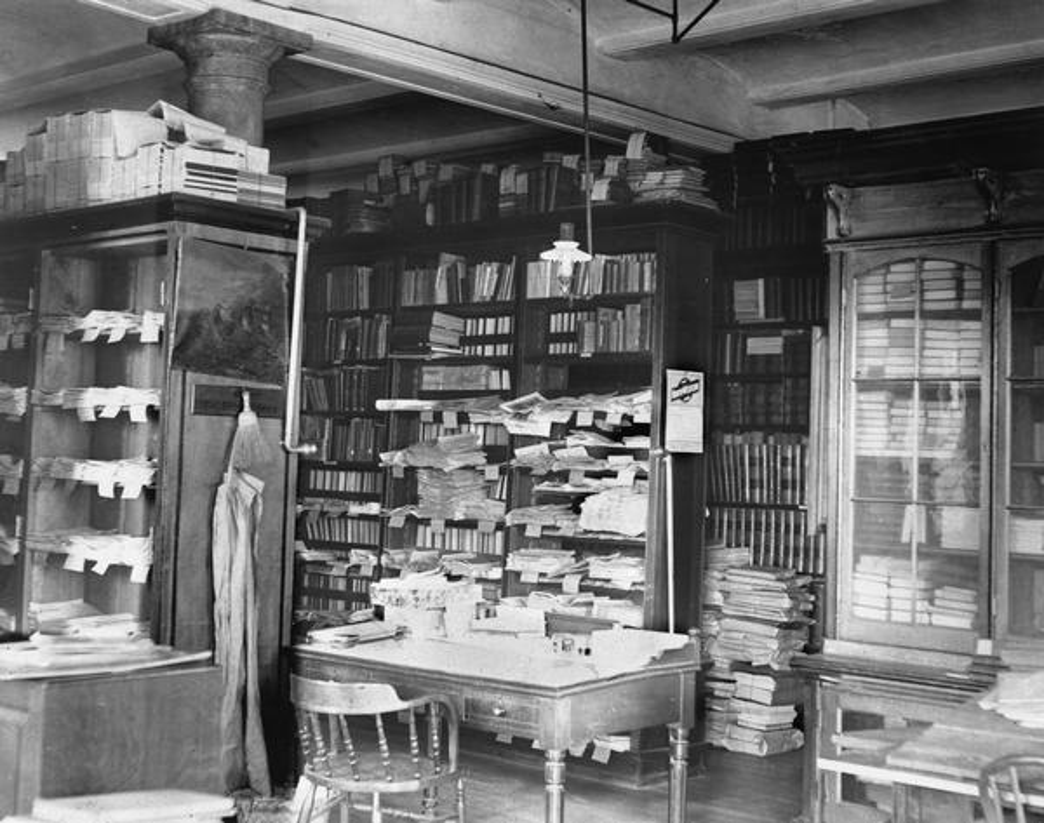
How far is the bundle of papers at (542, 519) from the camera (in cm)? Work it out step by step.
Opposite edges: (504, 522), (578, 517)
Actual size ≈ 39.9 cm
Size in pixels = sqrt((578 - 504)^2 + (522 - 517)^2) = 74 px
Focal length ≈ 1380 px
Distance = focal length * actual size / size in pixels = 1380 * 39.9 / 74 = 744.1 cm
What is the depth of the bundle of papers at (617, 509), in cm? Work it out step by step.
Opposite edges: (580, 512), (647, 512)
Actual size ≈ 35.2 cm
Size in pixels = 647 - 580 = 67 px
Distance = focal length * actual size / size in pixels = 1380 * 35.2 / 67 = 725.0 cm
